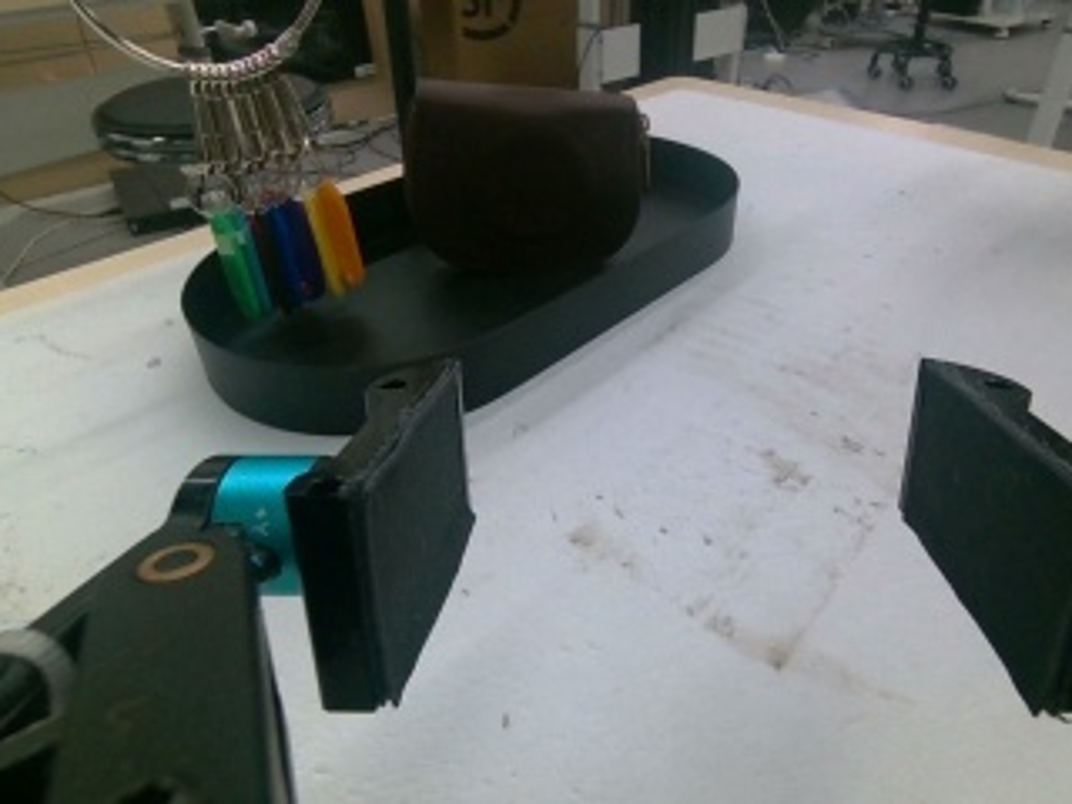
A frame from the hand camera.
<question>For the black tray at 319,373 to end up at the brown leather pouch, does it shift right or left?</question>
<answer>right</answer>
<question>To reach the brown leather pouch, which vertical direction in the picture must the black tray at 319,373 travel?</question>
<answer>up</answer>
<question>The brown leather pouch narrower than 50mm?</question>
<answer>No</answer>
